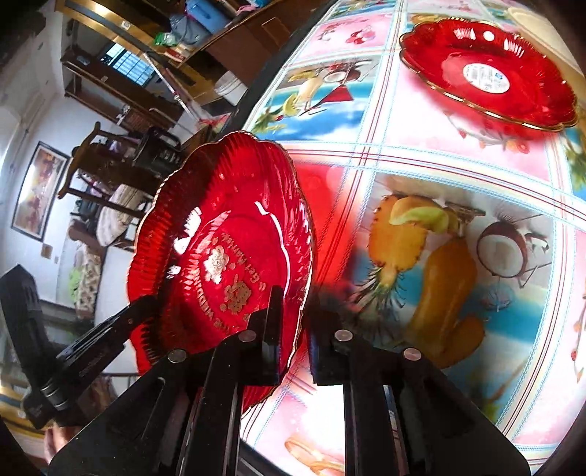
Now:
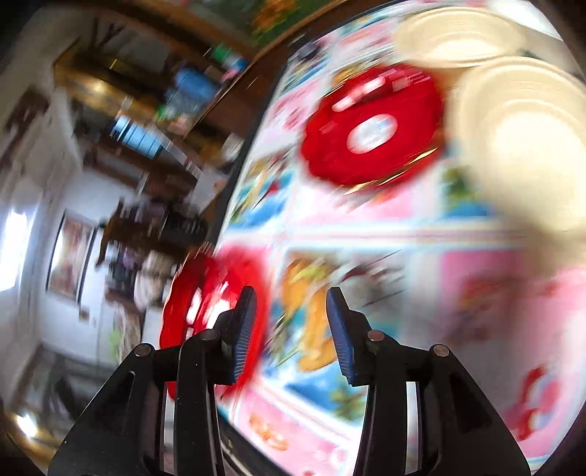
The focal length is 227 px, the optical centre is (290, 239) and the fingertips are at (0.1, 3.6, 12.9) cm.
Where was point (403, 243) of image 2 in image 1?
[542, 208]
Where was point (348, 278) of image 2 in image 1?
[489, 235]
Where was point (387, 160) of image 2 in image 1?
[512, 111]
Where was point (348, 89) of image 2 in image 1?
[457, 28]
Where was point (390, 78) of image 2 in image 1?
[503, 40]
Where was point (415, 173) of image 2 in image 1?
[543, 137]
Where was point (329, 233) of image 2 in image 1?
[449, 167]
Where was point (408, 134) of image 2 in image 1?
[529, 97]
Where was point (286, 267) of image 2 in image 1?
[378, 201]
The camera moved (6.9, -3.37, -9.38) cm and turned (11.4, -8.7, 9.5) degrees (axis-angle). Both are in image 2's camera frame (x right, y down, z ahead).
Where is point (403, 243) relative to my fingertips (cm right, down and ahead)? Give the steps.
In image 1: (542, 208)
Lens distortion: too large to triangulate
Estimated depth ~ 13.7 cm
Right of the camera ~ 7.5 cm
Down from the camera ~ 0.3 cm
From the fingertips = (right, down, depth) - fingertips = (7.5, 0.3, 13.7) - (0.1, 3.6, 12.9) = (7.4, -3.3, 0.8) cm
Would closing now pinch that exact spot? no
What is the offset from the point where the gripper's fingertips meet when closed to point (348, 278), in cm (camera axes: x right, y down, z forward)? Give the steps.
In image 1: (489, 235)
Lens distortion: too large to triangulate
Estimated depth ~ 15.9 cm
Right of the camera ~ 4.2 cm
Down from the camera ~ 2.8 cm
From the fingertips = (right, down, depth) - fingertips = (4.2, 2.8, 15.9) - (0.1, 3.6, 12.9) = (4.1, -0.8, 3.0) cm
Would closing now pinch that exact spot? no
